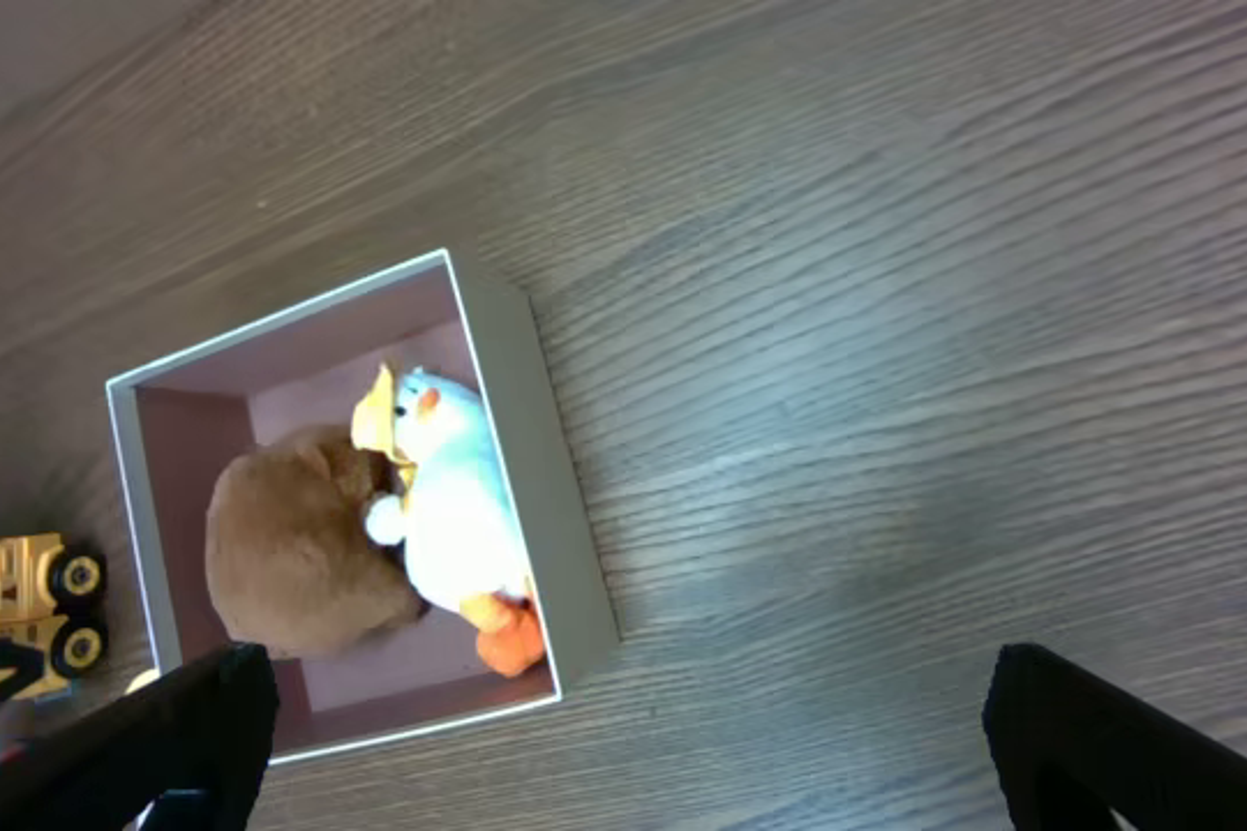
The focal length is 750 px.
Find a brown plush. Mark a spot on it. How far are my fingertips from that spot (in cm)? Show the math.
Where the fingertips would meet: pixel (617, 687), depth ≈ 9.5 cm
Brown plush: pixel (310, 587), depth ≈ 34.7 cm
Ahead = object depth − fingertip depth = 34.7 − 9.5 = 25.2 cm
Right of the fingertips ≈ -14.3 cm
Down from the fingertips ≈ 4.6 cm
Distance = √(ahead² + right² + down²) = √(25.2² + (-14.3)² + 4.6²) = 29.3 cm
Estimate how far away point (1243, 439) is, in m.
0.31
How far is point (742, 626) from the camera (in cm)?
36.2
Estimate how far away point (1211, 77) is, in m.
0.32
